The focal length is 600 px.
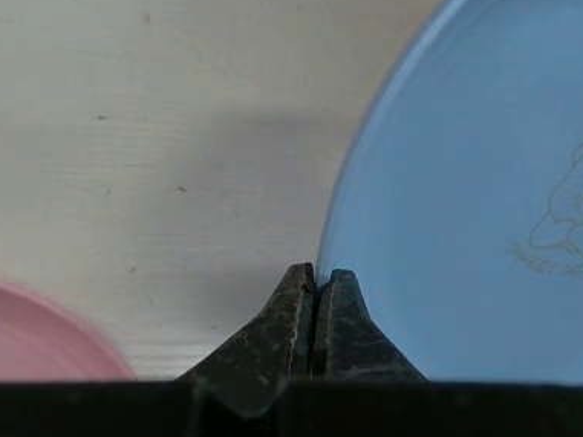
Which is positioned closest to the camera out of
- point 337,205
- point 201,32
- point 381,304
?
point 337,205

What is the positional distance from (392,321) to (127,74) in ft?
0.587

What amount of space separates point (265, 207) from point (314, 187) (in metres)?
0.029

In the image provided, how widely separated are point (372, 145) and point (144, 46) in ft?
0.589

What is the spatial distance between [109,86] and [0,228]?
0.252 feet

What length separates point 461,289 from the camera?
0.585 feet

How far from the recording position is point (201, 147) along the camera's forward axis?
0.292 m

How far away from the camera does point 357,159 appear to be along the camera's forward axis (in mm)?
134

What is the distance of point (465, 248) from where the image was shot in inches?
6.80

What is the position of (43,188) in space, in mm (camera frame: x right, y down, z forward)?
(-105, -13, 267)

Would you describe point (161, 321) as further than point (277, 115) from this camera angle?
No

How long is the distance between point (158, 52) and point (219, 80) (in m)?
0.031

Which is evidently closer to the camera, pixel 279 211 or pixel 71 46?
pixel 71 46

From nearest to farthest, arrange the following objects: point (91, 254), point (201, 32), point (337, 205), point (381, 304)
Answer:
point (337, 205) < point (381, 304) < point (91, 254) < point (201, 32)

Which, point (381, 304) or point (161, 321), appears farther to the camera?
point (161, 321)

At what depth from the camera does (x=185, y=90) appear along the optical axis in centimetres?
29.1

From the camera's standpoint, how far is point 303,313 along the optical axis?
0.362 ft

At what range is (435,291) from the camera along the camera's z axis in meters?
0.175

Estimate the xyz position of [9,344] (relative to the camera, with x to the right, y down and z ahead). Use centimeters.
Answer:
(-11.6, 5.2, 25.8)

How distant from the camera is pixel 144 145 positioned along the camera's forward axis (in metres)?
0.283

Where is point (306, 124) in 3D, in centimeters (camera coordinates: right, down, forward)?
(0.8, -4.9, 31.4)

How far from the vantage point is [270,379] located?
0.264 feet

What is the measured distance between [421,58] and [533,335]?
11.0 centimetres
